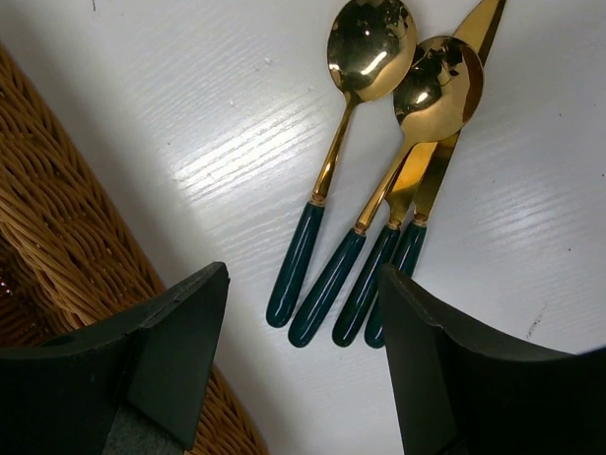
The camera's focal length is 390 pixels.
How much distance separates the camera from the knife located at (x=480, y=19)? about 16.2 centimeters
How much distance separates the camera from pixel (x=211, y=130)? about 20.8 centimeters
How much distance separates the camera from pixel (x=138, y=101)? about 21.1 centimeters
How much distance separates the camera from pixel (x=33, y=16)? about 20.7 centimeters
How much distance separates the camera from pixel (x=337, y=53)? about 16.7 centimeters
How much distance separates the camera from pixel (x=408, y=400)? about 9.9 centimeters
